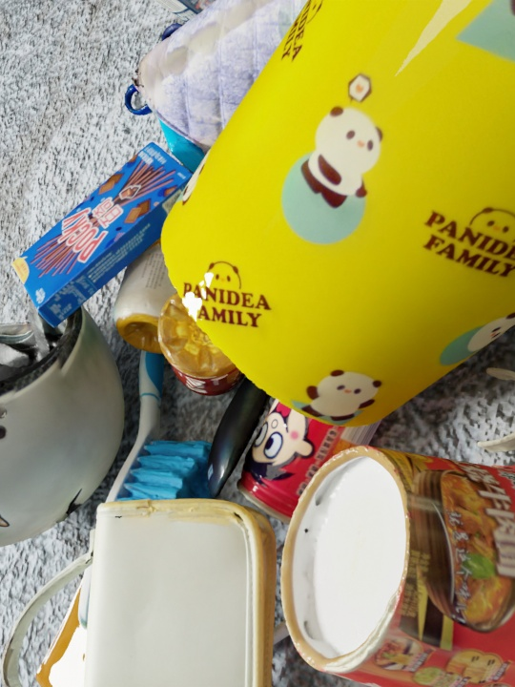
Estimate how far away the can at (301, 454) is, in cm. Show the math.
Opposite edges: (238, 487), (379, 422)
Actual size across the line of sight ≈ 10.1 cm
Size in pixels = sqrt((379 - 238)^2 + (487 - 422)^2) = 155 px
Focal length ≈ 880 px
Distance = focal length * actual size / size in pixels = 880 * 10.1 / 155 = 57.3 cm
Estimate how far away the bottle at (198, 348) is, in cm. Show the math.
Opposite edges: (163, 306), (231, 389)
Actual size across the line of sight ≈ 7.4 cm
Size in pixels = sqrt((231 - 163)^2 + (389 - 306)^2) = 107 px
Distance = focal length * actual size / size in pixels = 880 * 7.4 / 107 = 60.9 cm
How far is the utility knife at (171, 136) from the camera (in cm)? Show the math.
Opposite edges: (132, 84), (200, 164)
Actual size across the line of sight ≈ 9.4 cm
Size in pixels = sqrt((200 - 132)^2 + (164 - 84)^2) = 105 px
Distance = focal length * actual size / size in pixels = 880 * 9.4 / 105 = 78.8 cm
